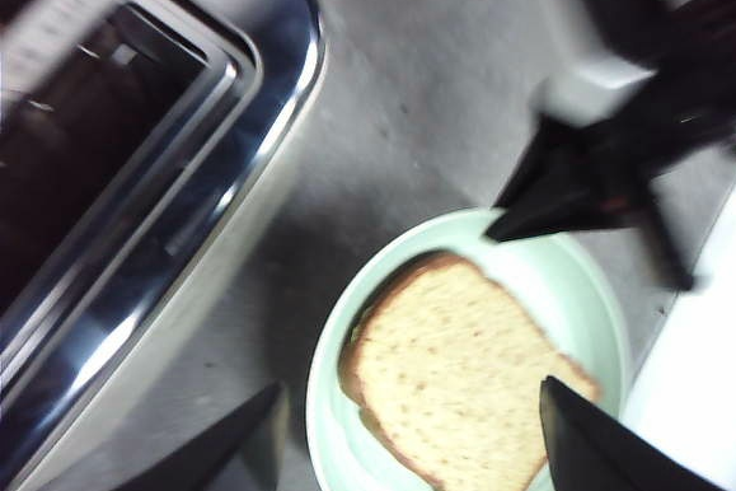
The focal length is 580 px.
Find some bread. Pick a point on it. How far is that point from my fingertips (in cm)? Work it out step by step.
Where the fingertips would meet: pixel (420, 395), depth ≈ 12.3 cm
Bread: pixel (445, 364), depth ≈ 30.2 cm
Forward = object depth - fingertip depth = 30.2 - 12.3 = 17.9 cm
Right of the fingertips ≈ 1.4 cm
Down from the fingertips ≈ 2.7 cm
Straight-line distance = √(forward² + right² + down²) = √(17.9² + 1.4² + 2.7²) = 18.2 cm
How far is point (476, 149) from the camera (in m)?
0.43
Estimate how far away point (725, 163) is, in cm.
48.8
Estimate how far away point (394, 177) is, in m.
0.41
